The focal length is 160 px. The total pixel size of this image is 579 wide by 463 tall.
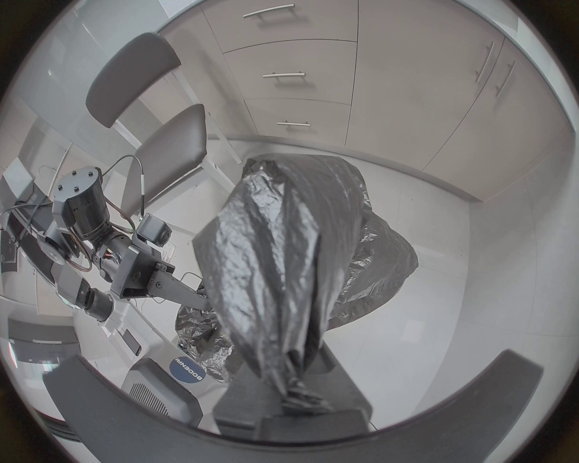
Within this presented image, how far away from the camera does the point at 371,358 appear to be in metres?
0.496

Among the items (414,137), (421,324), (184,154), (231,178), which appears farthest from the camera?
(231,178)

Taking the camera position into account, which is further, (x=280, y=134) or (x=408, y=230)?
(x=280, y=134)

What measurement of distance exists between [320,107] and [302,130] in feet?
0.526

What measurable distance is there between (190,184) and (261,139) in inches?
25.30

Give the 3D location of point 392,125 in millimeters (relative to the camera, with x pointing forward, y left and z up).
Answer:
(428, -373, 381)

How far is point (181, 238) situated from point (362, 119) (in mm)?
1053

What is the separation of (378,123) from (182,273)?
113.4 cm

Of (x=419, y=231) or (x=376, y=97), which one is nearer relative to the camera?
(x=376, y=97)

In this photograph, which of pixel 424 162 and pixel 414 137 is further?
pixel 424 162

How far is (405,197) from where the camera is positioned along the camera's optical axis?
0.641 m

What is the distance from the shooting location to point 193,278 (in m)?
0.718

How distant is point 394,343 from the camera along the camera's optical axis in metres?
0.494

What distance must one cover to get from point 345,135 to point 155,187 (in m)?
0.705

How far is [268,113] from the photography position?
0.594m

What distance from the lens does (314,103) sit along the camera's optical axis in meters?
0.479

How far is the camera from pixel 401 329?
1.656 ft

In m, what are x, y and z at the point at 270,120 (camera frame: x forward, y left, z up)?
(0.631, 0.084, 0.516)

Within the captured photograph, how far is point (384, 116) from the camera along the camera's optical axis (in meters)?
0.412

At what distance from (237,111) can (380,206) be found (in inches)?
32.24

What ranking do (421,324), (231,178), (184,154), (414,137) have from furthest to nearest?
(231,178), (421,324), (414,137), (184,154)

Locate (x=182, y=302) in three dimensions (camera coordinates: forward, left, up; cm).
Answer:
(13.7, 11.2, -7.5)

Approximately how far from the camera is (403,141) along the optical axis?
46.8 centimetres
